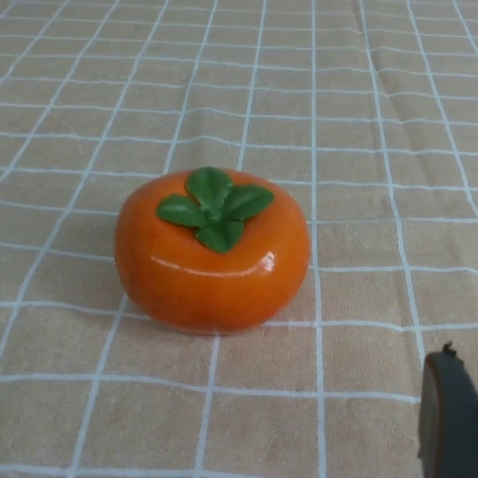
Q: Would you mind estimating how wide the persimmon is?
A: I'd say 9 cm.
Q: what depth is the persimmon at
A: The depth is 26 cm.
